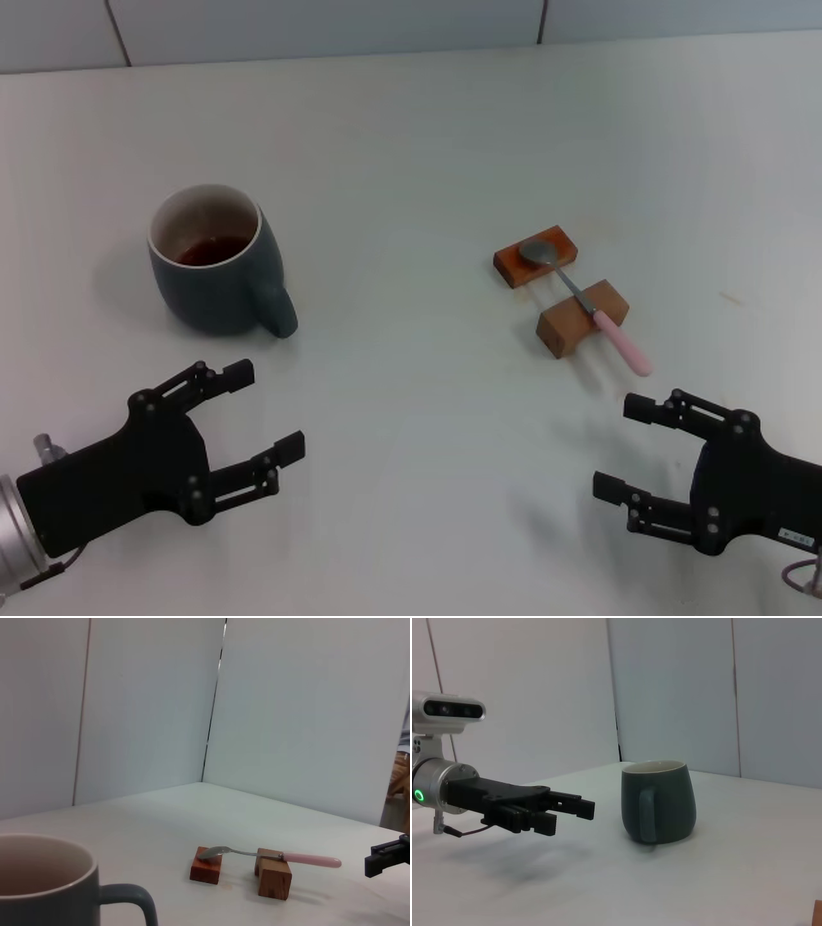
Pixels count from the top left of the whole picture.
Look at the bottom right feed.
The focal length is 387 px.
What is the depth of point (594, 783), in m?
0.854
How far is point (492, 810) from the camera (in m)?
0.388
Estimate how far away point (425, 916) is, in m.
0.366
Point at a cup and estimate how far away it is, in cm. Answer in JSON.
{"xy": [658, 802], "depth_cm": 45.8}
